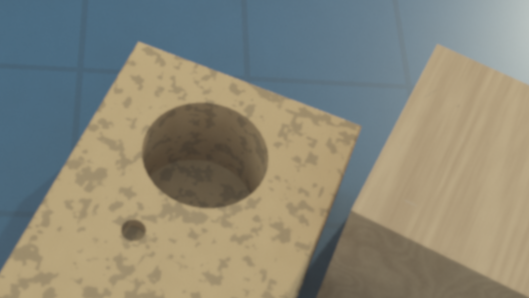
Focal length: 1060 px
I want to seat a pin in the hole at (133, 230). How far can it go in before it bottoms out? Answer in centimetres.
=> 0.3
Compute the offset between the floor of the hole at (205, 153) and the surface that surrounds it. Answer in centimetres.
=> 2.5
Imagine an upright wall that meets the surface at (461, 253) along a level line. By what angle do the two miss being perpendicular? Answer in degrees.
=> 0
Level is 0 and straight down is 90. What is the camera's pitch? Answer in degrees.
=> 54
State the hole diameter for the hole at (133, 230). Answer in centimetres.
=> 0.6
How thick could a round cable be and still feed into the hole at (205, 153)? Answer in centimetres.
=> 3.0
